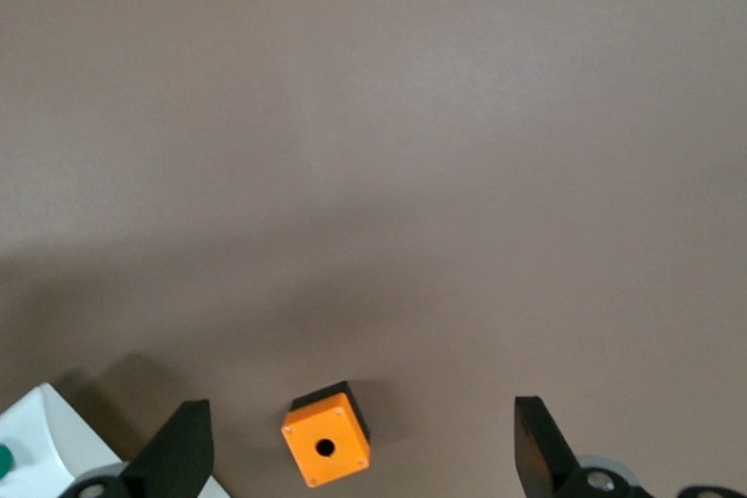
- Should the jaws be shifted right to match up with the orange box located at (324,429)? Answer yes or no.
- no
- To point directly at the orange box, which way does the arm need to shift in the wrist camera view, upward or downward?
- down
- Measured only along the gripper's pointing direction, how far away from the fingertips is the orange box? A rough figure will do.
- 37 cm
